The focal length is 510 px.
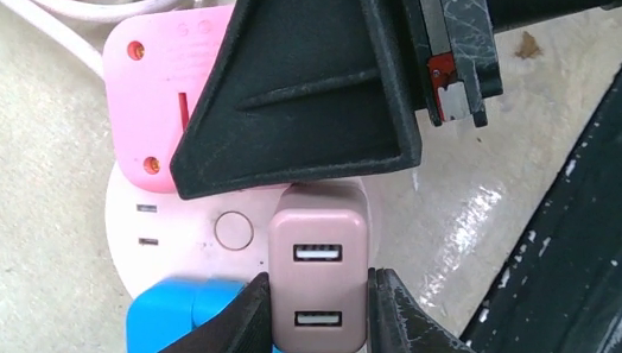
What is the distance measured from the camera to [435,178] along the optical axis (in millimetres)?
245

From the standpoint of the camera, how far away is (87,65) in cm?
23.8

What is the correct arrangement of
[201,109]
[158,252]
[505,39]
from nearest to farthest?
[201,109] → [158,252] → [505,39]

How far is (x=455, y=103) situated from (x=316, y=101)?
0.117 feet

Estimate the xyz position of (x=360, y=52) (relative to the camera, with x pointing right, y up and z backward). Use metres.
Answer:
(0.012, 0.030, -0.126)

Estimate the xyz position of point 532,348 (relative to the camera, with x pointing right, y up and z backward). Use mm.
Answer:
(105, -82, -230)

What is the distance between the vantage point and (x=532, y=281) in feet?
0.78

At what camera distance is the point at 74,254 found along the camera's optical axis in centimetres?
22.1

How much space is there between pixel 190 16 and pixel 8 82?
0.390ft

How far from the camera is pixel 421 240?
238 millimetres

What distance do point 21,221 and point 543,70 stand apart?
0.850ft

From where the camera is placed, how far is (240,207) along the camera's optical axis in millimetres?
173

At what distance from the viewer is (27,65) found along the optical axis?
0.771 feet

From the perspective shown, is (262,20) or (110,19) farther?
(110,19)

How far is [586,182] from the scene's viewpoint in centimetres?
25.1

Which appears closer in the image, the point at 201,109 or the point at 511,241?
the point at 201,109

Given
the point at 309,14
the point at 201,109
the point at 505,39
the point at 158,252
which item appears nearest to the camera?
the point at 309,14

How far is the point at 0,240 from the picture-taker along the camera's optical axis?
219 mm

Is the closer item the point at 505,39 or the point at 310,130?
the point at 310,130

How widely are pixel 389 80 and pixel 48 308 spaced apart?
17.7 cm

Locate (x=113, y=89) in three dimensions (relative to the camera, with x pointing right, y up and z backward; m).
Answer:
(-0.063, 0.028, -0.170)

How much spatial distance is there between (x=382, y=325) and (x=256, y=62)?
0.07 meters
